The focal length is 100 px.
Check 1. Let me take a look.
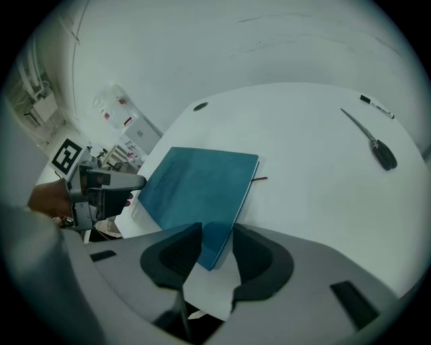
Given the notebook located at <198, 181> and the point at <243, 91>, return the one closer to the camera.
the notebook located at <198, 181>
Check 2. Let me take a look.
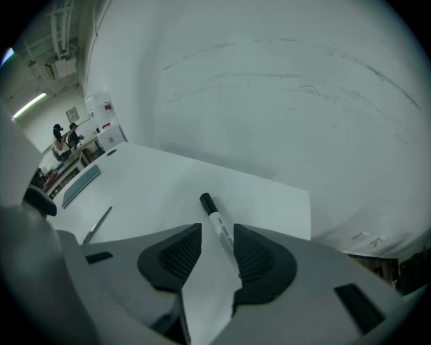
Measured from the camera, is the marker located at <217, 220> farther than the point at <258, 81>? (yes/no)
no
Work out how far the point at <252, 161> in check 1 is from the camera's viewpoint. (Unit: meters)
0.139 meters
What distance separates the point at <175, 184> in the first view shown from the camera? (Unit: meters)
0.164 meters
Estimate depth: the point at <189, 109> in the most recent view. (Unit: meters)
0.410 meters
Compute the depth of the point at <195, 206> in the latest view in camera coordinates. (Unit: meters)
0.168 meters
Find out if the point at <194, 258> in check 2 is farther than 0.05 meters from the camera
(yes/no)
yes
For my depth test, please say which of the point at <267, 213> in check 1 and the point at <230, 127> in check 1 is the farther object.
the point at <230, 127> in check 1
